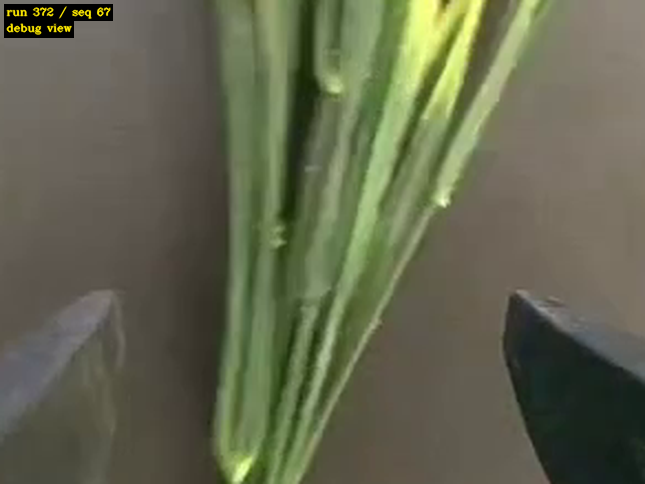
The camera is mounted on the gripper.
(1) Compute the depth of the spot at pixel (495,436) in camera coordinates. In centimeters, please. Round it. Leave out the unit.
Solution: 14
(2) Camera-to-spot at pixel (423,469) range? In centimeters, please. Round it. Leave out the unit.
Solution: 14
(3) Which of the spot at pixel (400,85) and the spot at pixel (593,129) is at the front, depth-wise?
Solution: spot at pixel (400,85)
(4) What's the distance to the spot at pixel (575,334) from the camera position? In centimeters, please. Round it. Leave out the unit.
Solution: 9
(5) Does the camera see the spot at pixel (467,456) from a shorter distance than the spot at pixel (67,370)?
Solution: no
